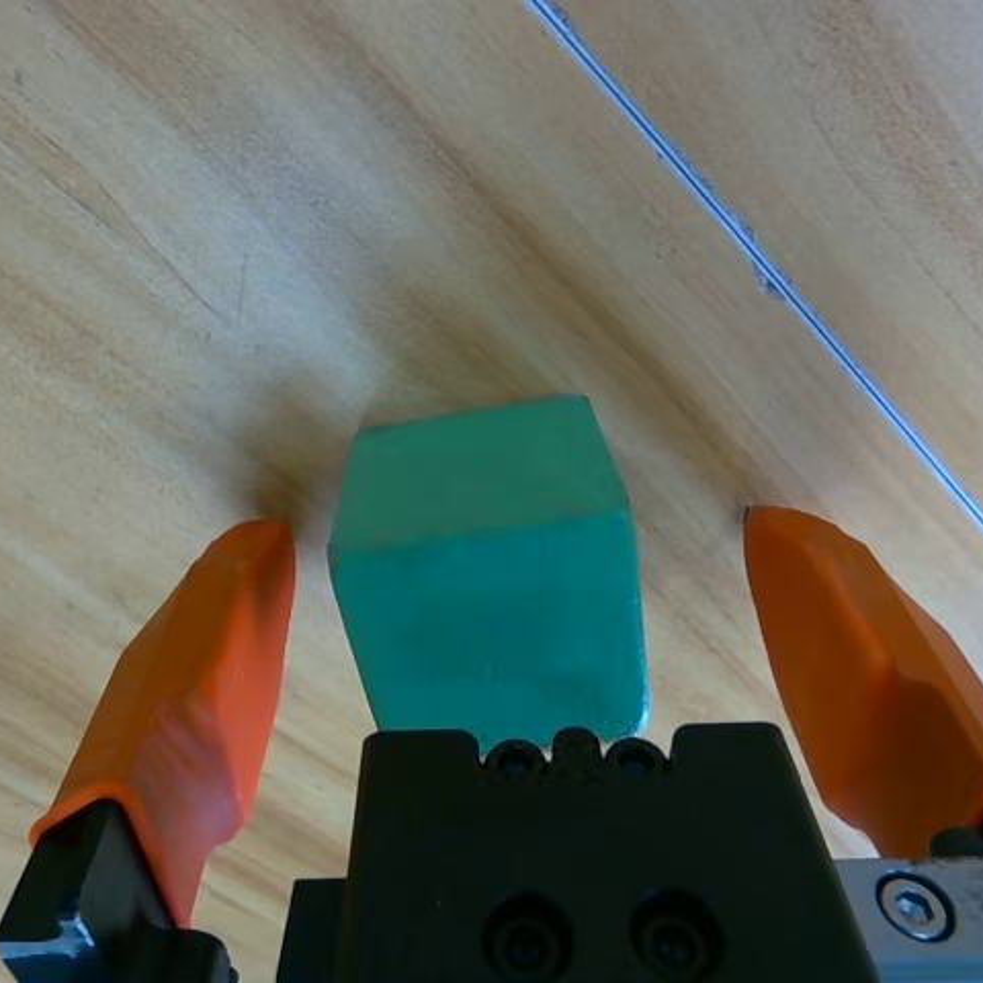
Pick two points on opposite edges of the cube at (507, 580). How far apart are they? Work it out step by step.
Actual span ≈ 4.0 cm
Edge pixels: (340, 608), (637, 559)
Span in the image = √((637 − 340)² + (608 − 559)²) = 301 px
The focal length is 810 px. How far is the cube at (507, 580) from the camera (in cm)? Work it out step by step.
Depth = focal length × actual span / span in the image = 810 × 4.0 / 301 = 10.8 cm
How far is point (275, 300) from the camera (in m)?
0.13
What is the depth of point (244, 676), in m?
0.11
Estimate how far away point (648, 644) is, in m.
0.16
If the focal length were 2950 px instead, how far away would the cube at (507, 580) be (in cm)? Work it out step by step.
Depth = focal length × actual span / span in the image = 2950 × 4.0 / 301 = 39.2 cm
